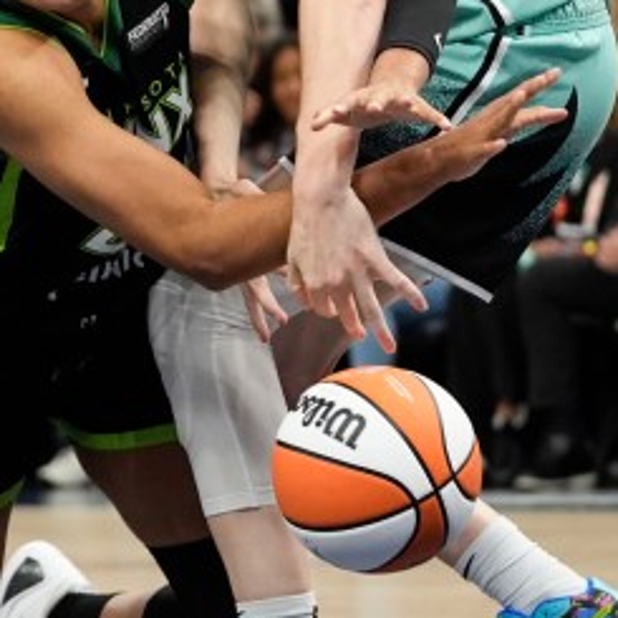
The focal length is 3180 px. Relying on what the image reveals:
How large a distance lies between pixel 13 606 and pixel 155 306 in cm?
81

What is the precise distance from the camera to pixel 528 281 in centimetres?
1044

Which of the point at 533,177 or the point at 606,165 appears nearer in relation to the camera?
the point at 533,177

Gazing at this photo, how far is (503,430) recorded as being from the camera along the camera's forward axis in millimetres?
10656

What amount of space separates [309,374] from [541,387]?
587 centimetres

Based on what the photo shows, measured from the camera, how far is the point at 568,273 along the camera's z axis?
1042 centimetres

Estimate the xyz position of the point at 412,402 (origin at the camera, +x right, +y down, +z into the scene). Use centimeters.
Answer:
(14, 12, 427)

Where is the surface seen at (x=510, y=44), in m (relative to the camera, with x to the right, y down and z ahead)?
(0.27, -0.36, 4.30)

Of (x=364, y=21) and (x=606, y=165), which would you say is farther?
(x=606, y=165)

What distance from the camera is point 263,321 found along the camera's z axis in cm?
424

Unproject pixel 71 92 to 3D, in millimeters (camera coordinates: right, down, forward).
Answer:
(-299, -273, 4005)

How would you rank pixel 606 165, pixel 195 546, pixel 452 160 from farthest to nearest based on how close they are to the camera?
1. pixel 606 165
2. pixel 195 546
3. pixel 452 160

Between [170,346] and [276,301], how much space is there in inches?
6.1

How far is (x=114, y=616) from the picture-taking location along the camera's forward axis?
15.7ft

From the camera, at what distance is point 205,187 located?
13.2ft

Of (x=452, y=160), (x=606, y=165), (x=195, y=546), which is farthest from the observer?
(x=606, y=165)

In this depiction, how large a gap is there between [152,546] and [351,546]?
60 cm

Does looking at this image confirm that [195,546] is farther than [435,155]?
Yes

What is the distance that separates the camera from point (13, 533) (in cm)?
887

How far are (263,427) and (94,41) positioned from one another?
0.57 meters

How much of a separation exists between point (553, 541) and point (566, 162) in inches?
161

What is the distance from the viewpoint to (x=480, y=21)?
14.0 ft

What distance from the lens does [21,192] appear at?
4.26 meters
